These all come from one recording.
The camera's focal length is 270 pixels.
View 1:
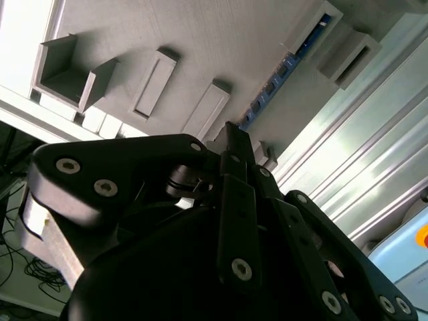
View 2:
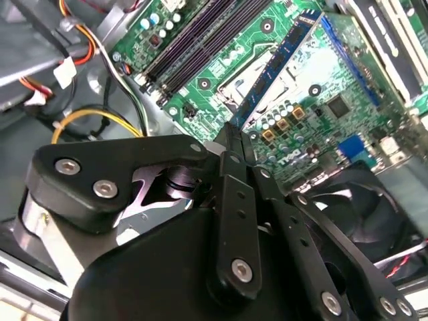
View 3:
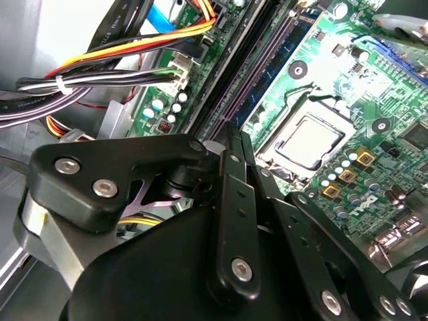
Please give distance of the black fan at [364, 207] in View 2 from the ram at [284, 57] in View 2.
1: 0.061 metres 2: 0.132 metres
2
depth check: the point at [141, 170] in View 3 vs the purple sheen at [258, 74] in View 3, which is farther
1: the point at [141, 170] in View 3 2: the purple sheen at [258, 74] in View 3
2
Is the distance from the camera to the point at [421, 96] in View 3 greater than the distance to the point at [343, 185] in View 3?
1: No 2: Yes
1
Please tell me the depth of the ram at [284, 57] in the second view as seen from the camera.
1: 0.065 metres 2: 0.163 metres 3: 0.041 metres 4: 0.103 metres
2
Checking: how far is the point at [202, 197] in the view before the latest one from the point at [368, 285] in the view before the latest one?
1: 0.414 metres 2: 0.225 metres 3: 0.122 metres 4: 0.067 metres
4
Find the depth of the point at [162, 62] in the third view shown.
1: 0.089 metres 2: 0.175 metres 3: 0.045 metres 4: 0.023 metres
2
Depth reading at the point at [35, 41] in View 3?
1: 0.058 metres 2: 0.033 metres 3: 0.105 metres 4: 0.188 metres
4
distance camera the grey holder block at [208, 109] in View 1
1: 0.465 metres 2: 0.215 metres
2
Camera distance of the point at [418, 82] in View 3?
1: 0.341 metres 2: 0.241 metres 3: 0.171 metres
3
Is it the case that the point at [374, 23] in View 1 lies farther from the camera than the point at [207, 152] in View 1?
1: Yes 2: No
1
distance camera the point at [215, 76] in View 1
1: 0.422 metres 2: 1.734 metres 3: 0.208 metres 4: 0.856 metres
3
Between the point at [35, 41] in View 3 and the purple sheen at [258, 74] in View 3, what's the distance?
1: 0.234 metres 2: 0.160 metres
2
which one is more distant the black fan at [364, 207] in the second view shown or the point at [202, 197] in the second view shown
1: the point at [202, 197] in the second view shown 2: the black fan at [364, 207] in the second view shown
2
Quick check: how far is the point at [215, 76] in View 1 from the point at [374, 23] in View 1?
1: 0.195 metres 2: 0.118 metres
2
